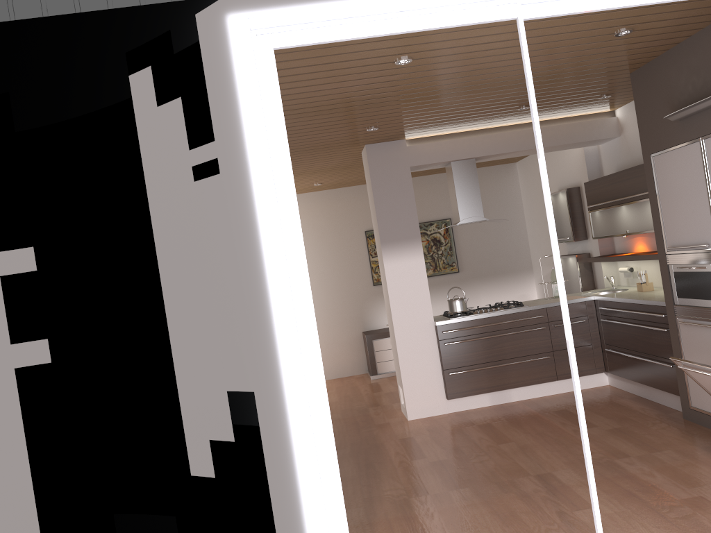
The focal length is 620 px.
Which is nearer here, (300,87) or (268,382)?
(268,382)

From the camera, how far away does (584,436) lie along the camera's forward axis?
2568mm

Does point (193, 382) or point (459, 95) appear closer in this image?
point (193, 382)

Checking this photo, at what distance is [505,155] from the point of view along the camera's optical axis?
20.6 ft

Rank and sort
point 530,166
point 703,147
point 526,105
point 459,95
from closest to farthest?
point 703,147, point 459,95, point 526,105, point 530,166

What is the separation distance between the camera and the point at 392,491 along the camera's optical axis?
419 centimetres

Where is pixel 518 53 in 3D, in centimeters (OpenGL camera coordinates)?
(100, 131, -379)

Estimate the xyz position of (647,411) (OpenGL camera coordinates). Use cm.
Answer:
(241, -120, -509)

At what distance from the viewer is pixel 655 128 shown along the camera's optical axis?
179 inches

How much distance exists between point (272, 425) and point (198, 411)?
29cm

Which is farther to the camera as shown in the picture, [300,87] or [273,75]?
[300,87]

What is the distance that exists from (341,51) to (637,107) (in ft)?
8.78

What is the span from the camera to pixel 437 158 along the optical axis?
600cm

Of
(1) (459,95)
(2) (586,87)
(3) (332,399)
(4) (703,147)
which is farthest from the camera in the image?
(3) (332,399)

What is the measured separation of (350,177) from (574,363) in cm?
571

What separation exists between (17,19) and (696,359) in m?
4.64

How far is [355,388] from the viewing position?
788 cm

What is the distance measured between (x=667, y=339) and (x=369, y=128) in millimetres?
2956

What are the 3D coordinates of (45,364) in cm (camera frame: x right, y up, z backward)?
(-119, -38, -237)

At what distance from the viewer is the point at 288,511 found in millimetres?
2439

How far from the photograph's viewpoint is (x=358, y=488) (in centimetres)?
435

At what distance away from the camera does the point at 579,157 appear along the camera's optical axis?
677 centimetres

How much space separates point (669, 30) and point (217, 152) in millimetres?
3024
